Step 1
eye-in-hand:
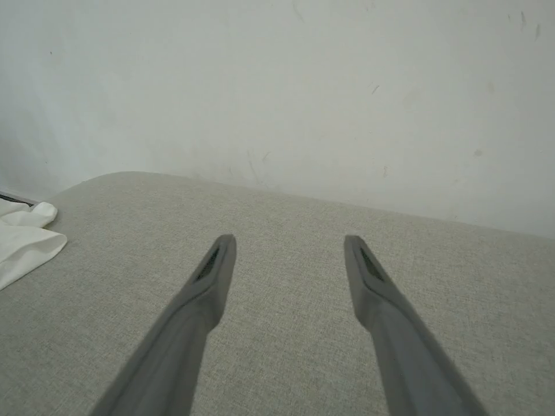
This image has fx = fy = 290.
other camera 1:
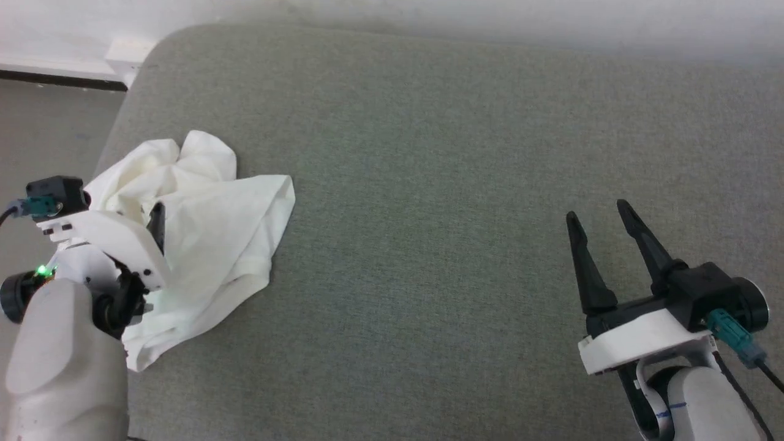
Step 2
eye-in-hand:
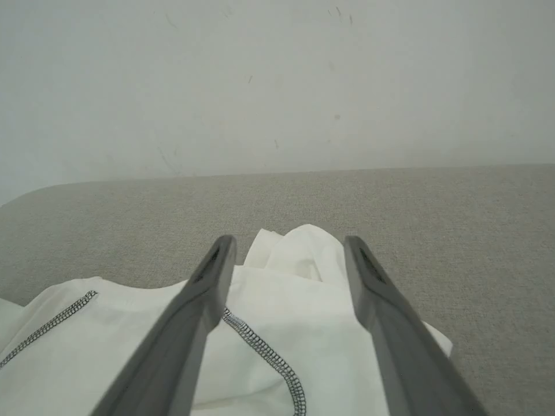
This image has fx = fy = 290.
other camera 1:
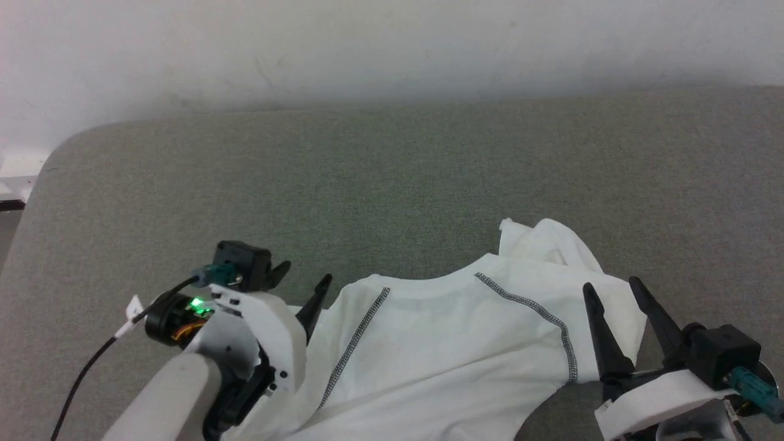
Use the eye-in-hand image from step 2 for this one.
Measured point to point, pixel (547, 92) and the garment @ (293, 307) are 0.574 m apart.
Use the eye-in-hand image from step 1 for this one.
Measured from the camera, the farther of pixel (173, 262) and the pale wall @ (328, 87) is the pale wall @ (328, 87).
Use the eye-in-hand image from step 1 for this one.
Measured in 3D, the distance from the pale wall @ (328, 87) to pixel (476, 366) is 0.397 m.
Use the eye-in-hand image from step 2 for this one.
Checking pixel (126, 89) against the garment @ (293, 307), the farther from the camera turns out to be pixel (126, 89).
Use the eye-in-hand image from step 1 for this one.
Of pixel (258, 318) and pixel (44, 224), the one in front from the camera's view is pixel (258, 318).
